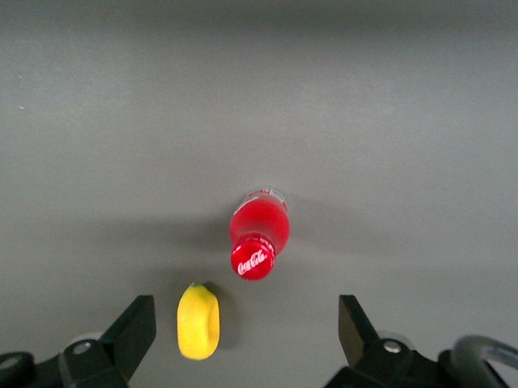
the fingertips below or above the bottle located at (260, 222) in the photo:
Below.
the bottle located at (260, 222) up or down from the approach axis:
Up.
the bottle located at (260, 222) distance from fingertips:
3.0 inches.
